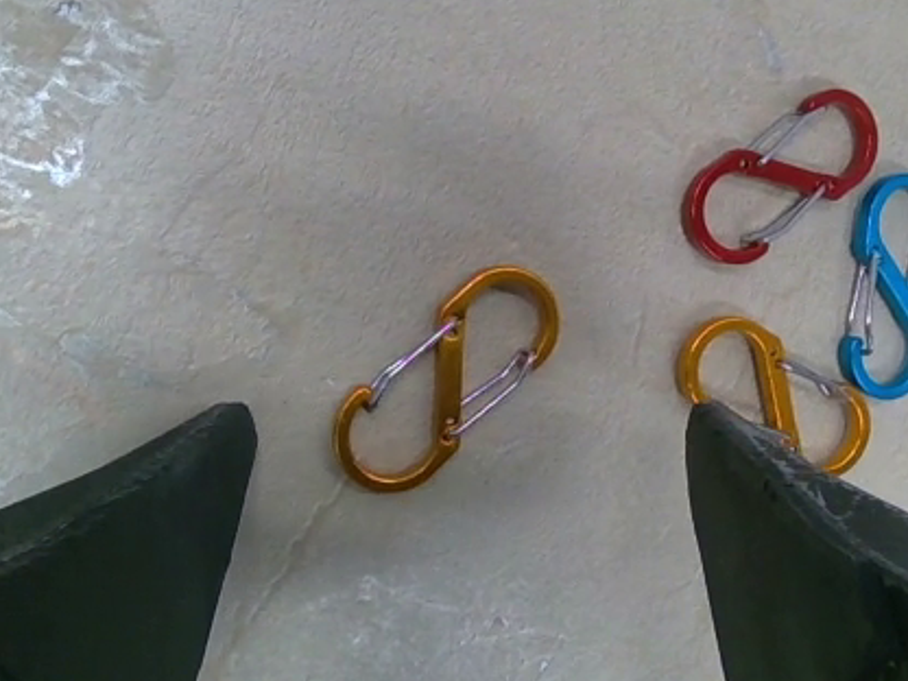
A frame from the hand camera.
Q1. Someone told to hand over the left one of the orange carabiner at <505, 278> and the blue clip at <878, 271>, as seen in this photo, gives the orange carabiner at <505, 278>. Was that wrong?
A1. no

Q2. A vertical line sweeps across the photo from left to right. Which does it reach last, the blue clip at <878, 271> or the orange carabiner at <505, 278>?
A2. the blue clip

